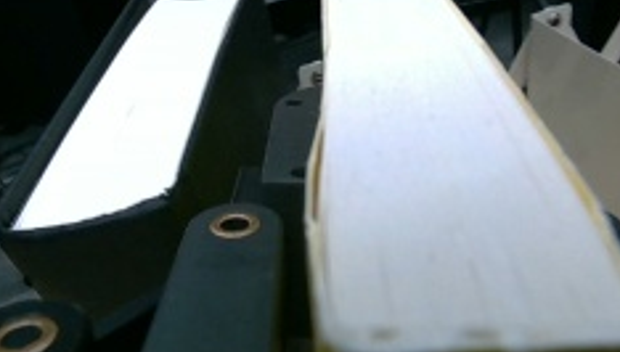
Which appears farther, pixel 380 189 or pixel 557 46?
pixel 557 46

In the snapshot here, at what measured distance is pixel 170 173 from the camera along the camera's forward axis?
12.7 centimetres

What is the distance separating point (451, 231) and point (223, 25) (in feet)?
0.509

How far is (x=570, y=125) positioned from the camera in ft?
0.923

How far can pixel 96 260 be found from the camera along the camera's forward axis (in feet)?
0.396

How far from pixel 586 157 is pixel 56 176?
24.1 centimetres

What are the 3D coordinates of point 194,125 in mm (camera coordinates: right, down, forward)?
(-28, -13, 144)

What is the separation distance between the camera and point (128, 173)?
0.131m

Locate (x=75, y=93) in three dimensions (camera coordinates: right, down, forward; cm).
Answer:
(-6.7, -2.4, 16.7)

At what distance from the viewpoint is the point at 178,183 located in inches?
4.82

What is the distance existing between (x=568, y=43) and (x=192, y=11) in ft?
0.559

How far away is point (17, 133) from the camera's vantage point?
1888 mm

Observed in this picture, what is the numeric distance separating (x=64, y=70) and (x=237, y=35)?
1557 millimetres

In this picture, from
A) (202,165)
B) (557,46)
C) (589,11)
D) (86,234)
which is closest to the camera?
(86,234)

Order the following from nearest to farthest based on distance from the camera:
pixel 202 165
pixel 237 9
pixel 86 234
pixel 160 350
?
pixel 160 350
pixel 86 234
pixel 202 165
pixel 237 9

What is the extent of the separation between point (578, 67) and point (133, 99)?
0.659 ft

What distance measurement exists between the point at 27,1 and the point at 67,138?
1.518 meters

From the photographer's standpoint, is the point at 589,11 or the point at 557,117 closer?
the point at 557,117

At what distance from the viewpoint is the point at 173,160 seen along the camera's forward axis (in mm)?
132

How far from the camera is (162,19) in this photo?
20.9cm

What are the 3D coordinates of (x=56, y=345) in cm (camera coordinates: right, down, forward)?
(-2.7, 1.8, 6.4)

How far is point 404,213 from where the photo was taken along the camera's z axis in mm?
62

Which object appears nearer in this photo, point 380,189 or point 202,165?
point 380,189
